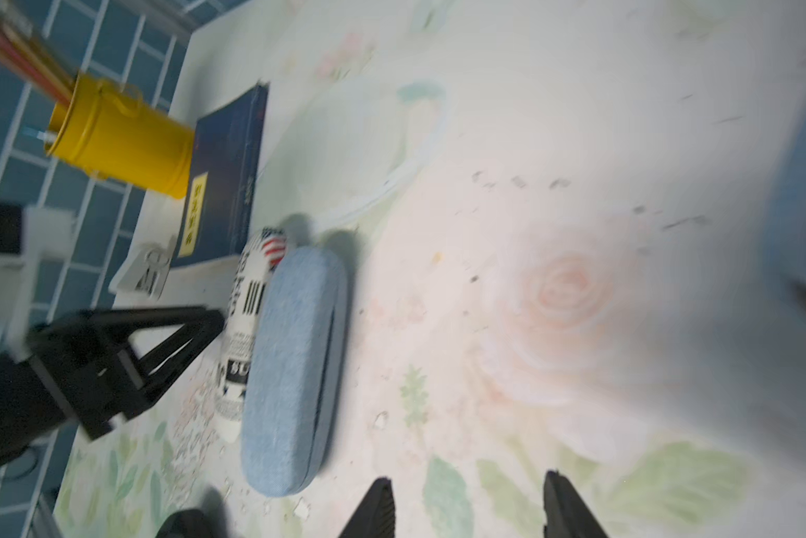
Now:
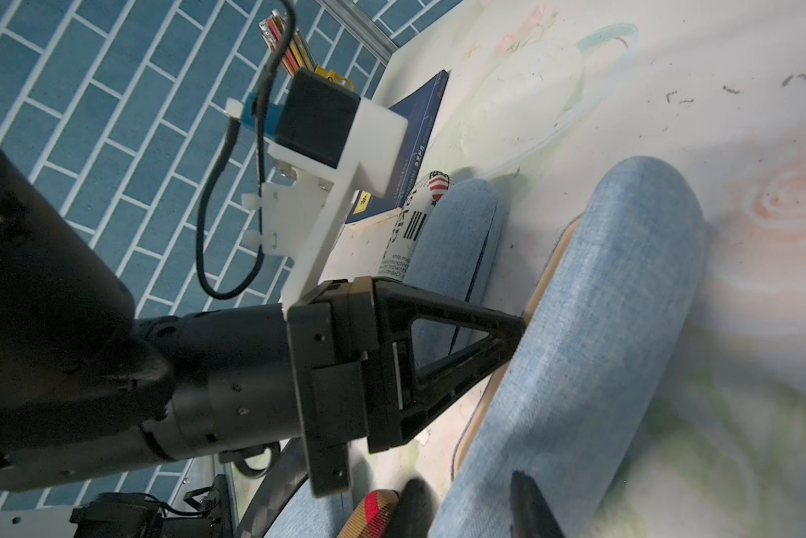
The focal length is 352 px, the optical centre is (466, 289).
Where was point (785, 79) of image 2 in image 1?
[553, 181]
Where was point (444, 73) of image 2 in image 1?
[262, 87]
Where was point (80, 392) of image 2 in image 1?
moved
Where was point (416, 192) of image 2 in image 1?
[250, 256]
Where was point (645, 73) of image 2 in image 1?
[456, 145]
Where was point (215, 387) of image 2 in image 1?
moved
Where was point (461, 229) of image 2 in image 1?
[305, 312]
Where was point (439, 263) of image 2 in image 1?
[287, 352]
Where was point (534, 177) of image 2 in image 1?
[372, 238]
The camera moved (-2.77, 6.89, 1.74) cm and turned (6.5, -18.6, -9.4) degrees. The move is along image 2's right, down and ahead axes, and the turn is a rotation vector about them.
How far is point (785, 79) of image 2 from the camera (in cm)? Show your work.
In image 1: (553, 181)
Lens distortion: small, but non-square pixels can throw off triangulation
Estimated depth ≈ 16.2 cm
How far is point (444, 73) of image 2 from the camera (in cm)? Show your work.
In image 1: (262, 87)
Lens distortion: small, but non-square pixels can throw off triangulation
Estimated depth ≈ 44.5 cm
